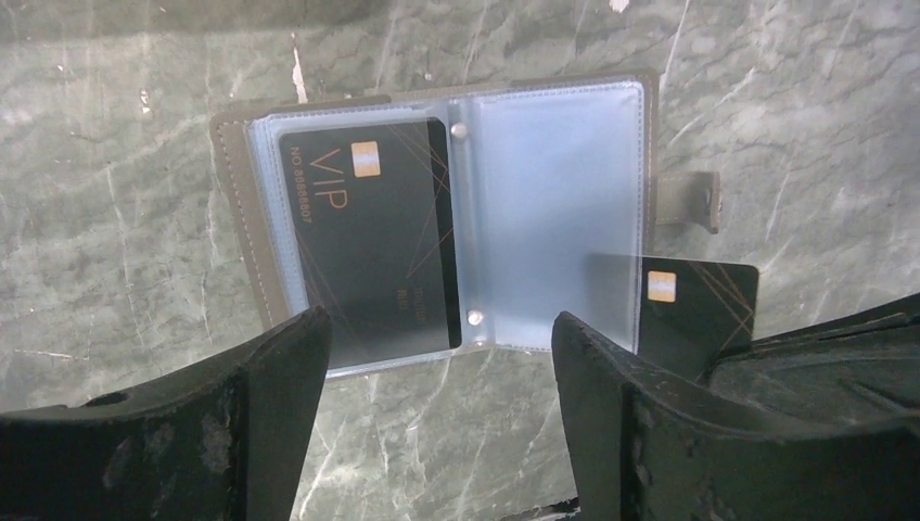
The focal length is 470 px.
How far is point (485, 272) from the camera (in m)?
0.18
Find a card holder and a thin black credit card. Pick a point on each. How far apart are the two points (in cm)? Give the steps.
Card holder: at (547, 138), depth ≈ 16.8 cm
Thin black credit card: at (366, 173), depth ≈ 15.6 cm
Difference in the image plane ≈ 6.4 cm
Depth difference = 16.8 - 15.6 = 1.2 cm
Straight-line distance = sqrt(difference in the image plane^2 + depth difference^2) = sqrt(6.4^2 + 1.2^2) = 6.5 cm
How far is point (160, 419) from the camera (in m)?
0.07
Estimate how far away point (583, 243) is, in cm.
18.1
